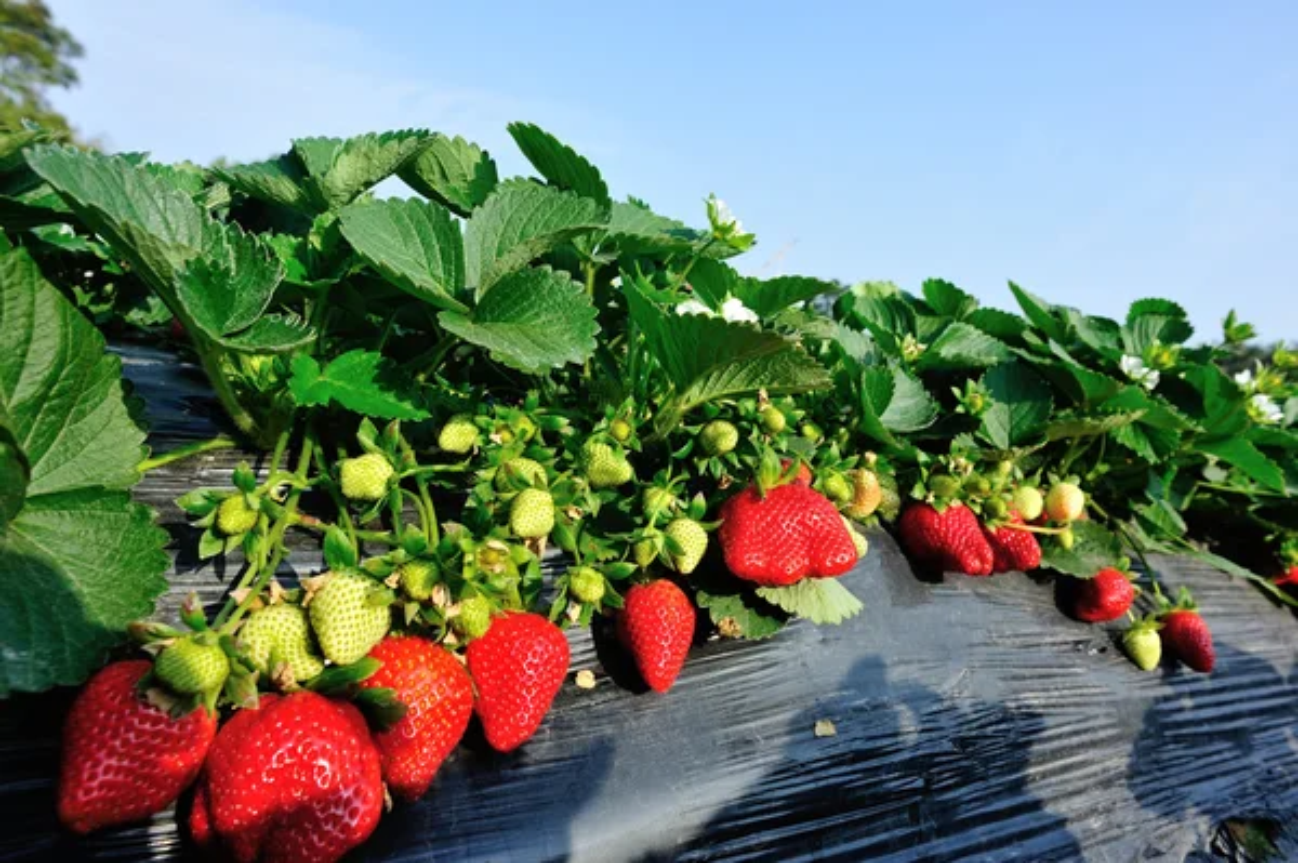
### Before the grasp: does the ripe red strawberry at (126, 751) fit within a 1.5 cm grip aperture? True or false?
False

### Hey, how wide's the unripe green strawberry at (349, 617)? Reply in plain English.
Around 2.2 cm, I'd say.

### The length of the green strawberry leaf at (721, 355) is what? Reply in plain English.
I'd guess 7.1 cm.

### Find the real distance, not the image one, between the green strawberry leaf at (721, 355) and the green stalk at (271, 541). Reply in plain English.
They're about 15.7 cm apart.

